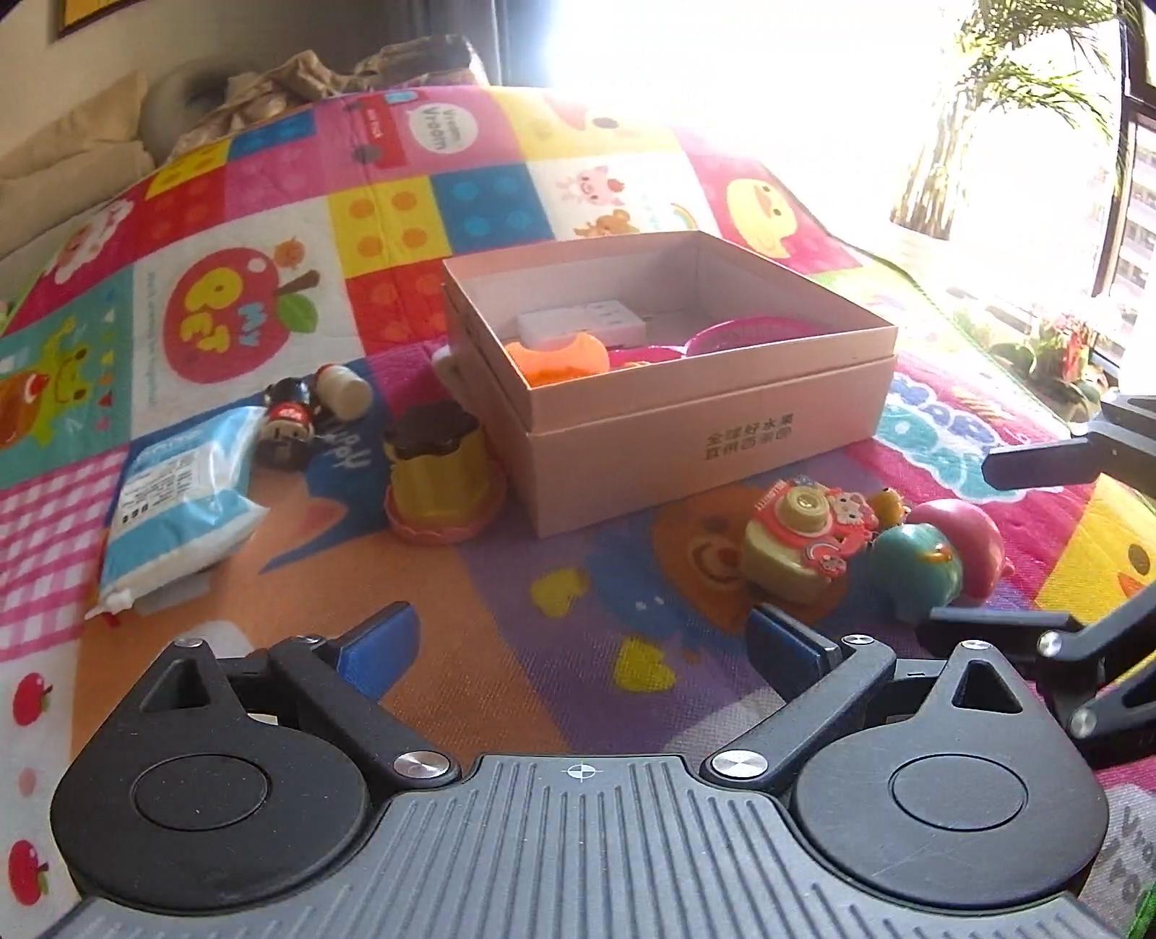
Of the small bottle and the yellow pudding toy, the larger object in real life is the yellow pudding toy.
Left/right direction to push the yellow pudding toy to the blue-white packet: left.
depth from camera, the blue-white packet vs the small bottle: closer
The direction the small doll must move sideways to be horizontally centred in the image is right.
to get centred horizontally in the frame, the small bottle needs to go right.
